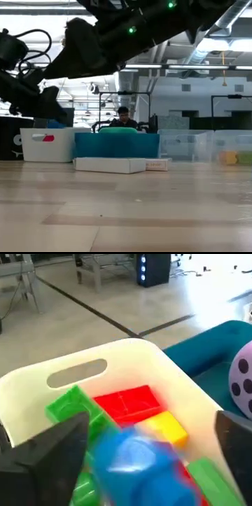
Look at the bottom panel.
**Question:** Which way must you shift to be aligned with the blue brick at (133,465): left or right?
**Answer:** left

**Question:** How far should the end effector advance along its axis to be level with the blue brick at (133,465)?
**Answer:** 2.2 cm

